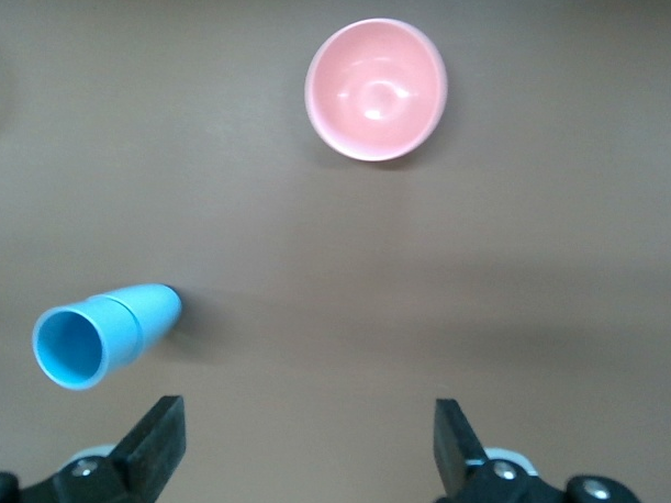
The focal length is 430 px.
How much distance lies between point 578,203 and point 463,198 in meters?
0.12

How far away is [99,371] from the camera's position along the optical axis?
40.2 centimetres

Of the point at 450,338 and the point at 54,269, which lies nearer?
the point at 450,338

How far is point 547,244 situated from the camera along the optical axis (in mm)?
472

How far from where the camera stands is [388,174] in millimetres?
485

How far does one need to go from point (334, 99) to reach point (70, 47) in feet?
1.10

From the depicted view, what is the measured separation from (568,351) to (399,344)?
0.643 feet

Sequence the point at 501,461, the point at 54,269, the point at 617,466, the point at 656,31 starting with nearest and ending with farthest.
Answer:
the point at 501,461 < the point at 656,31 < the point at 617,466 < the point at 54,269

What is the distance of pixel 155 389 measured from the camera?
575 mm

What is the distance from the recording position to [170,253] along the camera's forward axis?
0.54 metres

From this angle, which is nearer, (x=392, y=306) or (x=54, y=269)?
(x=392, y=306)

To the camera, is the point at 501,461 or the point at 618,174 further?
the point at 618,174

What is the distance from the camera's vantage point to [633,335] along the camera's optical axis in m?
0.47

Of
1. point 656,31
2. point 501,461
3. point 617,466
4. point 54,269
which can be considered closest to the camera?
point 501,461

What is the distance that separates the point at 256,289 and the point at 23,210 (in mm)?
330

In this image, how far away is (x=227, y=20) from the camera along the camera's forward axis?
48.3cm

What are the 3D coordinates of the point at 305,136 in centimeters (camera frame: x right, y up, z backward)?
(-3.4, 13.2, -49.2)

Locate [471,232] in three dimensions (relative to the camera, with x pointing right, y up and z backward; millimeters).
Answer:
(155, 22, -482)

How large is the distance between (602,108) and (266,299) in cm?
43.4

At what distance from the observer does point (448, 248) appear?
489 millimetres

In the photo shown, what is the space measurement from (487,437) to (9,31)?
2.528 feet

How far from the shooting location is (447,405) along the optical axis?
0.452 feet

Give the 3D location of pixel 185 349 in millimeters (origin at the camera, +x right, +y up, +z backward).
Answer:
(-198, -129, -559)
